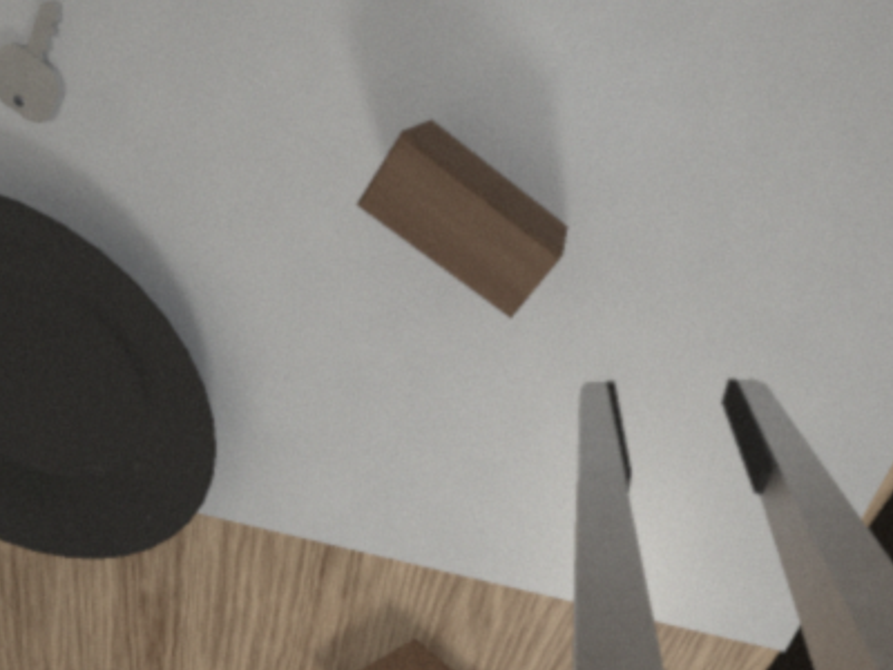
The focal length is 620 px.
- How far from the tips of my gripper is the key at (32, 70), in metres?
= 0.238
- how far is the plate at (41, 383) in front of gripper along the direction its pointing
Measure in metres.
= 0.119
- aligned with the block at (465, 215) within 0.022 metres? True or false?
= false
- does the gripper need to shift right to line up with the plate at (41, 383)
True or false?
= false
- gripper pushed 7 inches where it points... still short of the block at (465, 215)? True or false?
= false
